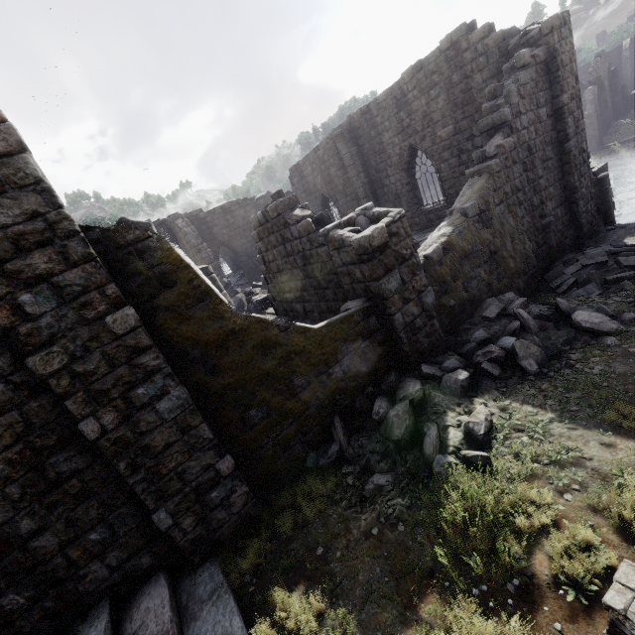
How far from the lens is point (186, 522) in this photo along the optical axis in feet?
16.6

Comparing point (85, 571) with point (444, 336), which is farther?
point (444, 336)

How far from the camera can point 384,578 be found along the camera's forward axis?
411cm

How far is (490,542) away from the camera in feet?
13.0

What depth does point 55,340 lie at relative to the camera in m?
4.14

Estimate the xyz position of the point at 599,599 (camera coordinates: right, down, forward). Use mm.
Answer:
(2846, 2846, 3201)

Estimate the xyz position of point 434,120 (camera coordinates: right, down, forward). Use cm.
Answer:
(515, -871, 1404)

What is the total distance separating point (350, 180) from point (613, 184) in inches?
981

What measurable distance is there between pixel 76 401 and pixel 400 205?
1742 centimetres

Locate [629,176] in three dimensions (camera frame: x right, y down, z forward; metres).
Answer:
(26.46, -11.99, 26.92)

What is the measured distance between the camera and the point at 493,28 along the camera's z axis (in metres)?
11.4

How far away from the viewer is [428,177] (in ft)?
159

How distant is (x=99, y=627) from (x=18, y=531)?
1.74m

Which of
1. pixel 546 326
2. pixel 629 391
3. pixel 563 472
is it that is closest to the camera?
pixel 563 472

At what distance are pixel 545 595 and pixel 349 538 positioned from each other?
7.96ft

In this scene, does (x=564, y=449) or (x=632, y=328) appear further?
(x=632, y=328)

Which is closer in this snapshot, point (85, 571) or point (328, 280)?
point (85, 571)

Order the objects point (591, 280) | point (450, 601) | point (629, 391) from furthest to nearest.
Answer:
point (591, 280), point (629, 391), point (450, 601)

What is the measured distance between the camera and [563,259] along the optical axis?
10.8 meters

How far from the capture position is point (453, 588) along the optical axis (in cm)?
374

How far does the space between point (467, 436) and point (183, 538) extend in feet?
16.3

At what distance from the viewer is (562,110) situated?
1046 cm

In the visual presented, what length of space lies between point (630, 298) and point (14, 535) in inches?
516
